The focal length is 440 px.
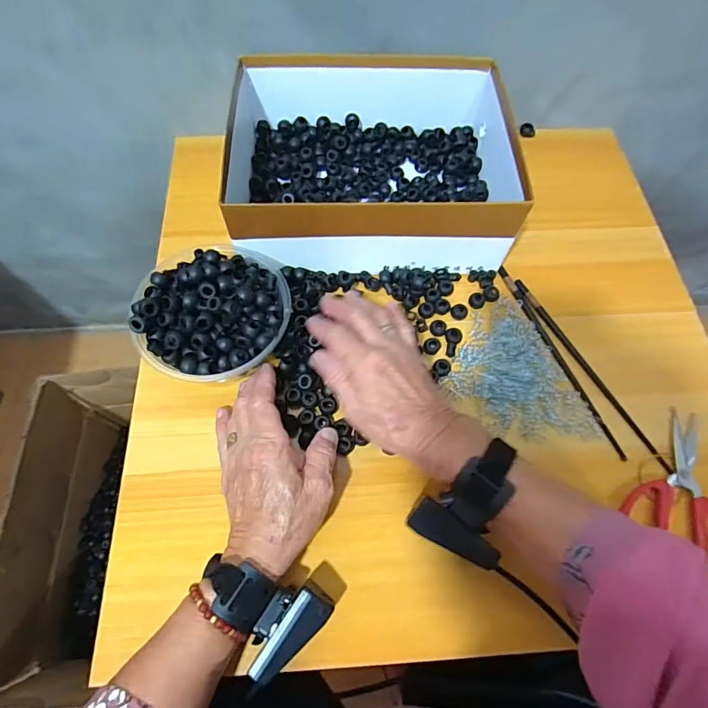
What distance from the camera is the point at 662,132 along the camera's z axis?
620 mm

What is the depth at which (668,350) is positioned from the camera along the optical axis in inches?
17.98

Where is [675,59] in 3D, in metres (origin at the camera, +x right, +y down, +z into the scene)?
(0.397, -0.363, 0.538)

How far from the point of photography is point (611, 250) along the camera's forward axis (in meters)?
0.523

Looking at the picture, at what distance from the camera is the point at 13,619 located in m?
0.583

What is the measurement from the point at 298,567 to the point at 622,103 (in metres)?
0.690

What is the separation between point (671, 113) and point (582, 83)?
0.504 feet

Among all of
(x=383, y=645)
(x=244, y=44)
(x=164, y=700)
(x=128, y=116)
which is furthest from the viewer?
(x=128, y=116)

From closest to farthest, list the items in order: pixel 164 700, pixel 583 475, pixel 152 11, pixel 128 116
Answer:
pixel 164 700, pixel 583 475, pixel 152 11, pixel 128 116

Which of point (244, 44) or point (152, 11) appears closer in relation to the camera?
point (152, 11)

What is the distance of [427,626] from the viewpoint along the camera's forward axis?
1.163ft

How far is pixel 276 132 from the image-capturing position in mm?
547

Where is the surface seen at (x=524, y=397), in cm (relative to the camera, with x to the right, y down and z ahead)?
(16.5, 4.2, 42.4)

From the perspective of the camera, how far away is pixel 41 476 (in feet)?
2.163

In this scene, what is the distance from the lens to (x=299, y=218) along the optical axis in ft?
1.418

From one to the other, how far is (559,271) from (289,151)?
363 mm

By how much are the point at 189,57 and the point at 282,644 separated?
0.597m

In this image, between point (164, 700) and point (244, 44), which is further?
point (244, 44)

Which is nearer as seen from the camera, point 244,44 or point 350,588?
point 350,588

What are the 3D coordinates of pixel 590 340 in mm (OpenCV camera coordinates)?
(259, -15, 477)

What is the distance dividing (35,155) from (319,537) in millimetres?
675

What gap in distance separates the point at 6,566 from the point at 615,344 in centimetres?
79.2

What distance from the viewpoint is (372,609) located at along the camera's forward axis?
0.358 meters
